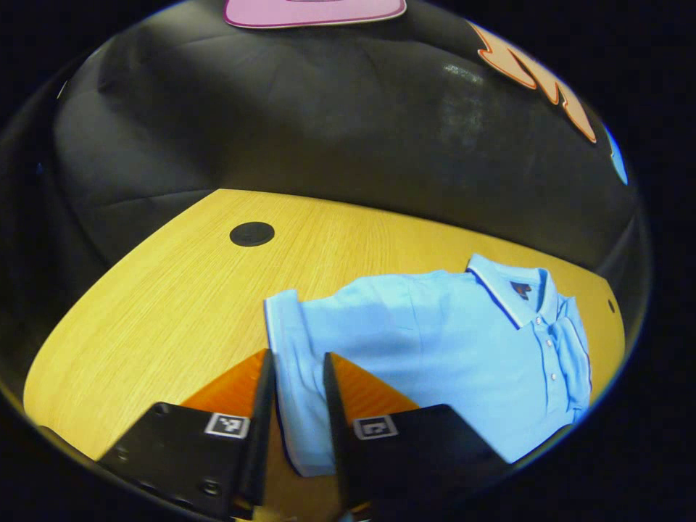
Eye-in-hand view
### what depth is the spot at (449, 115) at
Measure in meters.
Around 0.212 m

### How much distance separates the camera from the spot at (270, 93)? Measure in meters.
Around 0.207 m

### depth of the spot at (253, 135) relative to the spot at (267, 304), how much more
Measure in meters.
Around 0.092 m

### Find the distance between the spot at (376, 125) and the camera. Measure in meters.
Around 0.237 m

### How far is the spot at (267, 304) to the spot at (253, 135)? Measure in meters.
Around 0.258 m

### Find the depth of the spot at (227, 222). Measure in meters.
Around 0.252 m

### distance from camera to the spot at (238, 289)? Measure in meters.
Around 0.175 m

